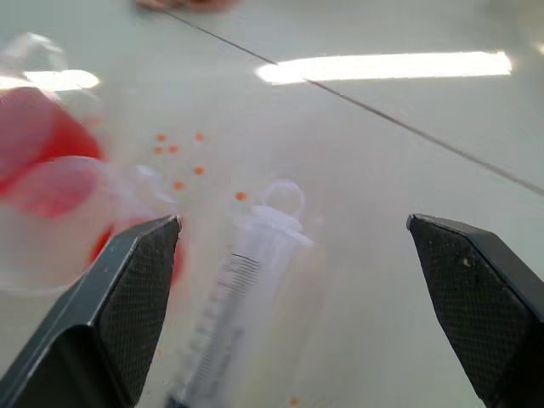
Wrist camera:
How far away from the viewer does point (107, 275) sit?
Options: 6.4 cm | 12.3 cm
6.4 cm
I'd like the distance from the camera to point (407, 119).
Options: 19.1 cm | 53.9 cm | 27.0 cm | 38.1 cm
27.0 cm
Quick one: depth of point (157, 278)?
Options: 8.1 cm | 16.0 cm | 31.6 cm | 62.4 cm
8.1 cm
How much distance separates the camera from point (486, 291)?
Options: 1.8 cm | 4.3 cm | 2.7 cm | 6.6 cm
6.6 cm
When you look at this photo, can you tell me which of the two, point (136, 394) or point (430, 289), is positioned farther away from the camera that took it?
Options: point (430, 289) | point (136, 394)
point (430, 289)
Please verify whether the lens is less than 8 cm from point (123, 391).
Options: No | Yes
Yes
